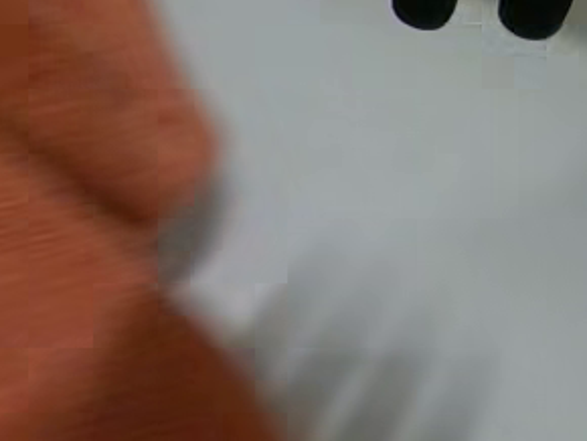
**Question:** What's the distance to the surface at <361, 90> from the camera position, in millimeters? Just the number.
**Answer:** 490

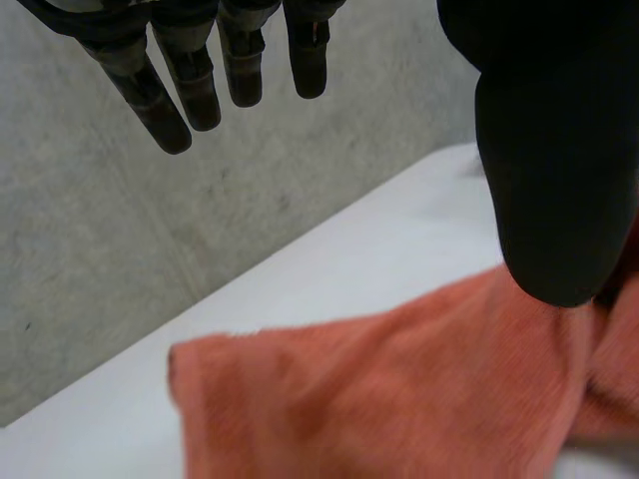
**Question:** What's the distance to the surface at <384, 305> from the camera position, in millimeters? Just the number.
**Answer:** 395

